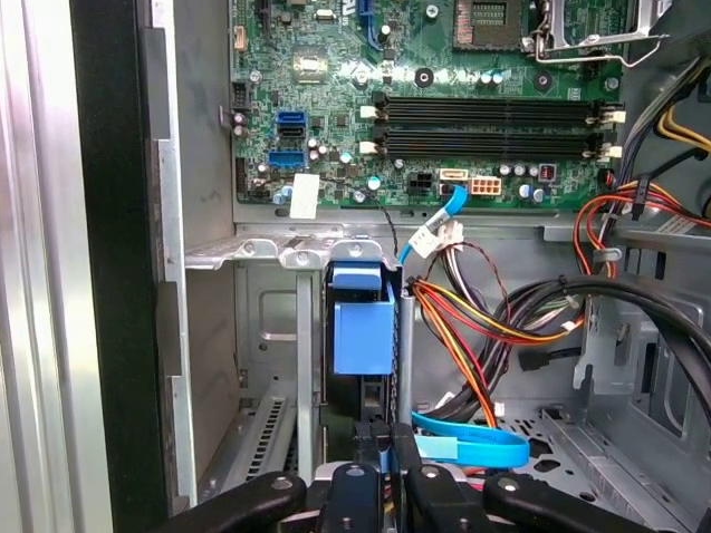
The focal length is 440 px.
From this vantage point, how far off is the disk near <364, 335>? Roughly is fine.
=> 16 cm.
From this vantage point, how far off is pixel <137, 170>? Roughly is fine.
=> 13 cm.
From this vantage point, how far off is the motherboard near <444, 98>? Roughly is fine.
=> 28 cm.
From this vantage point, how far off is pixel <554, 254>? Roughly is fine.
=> 31 cm.
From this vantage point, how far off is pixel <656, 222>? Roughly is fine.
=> 27 cm.
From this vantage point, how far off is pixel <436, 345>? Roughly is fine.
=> 32 cm.
